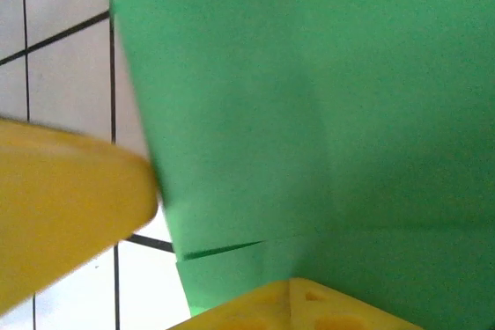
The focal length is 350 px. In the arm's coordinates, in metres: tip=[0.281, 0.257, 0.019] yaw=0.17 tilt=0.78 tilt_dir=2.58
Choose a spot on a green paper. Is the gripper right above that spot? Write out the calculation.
Green paper: pixel (349, 110)
Going straight down, the gripper lands at: (305, 291)
Gap right in the image ≈ 0.016 m
Gap up in the image ≈ 0.050 m
Image right, in the arm's axes = (cos(yaw), sin(yaw)) = (cos(0.17), sin(0.17)) = (0.986, 0.169)
Image up, in the arm's axes = (-sin(yaw), cos(yaw)) = (-0.169, 0.986)
Move = gap right × image right + gap up × image up = 0.016 × (0.986, 0.169) + 0.050 × (-0.169, 0.986) = (0.007, 0.052) m
Target = tip + move = (0.281, 0.257) + (0.007, 0.052) = (0.288, 0.309) m
Length of the move = √(0.007² + 0.052²) = 0.052 m
Lined up (within 0.02 m)? 0.052 ≥ 0.02, so no
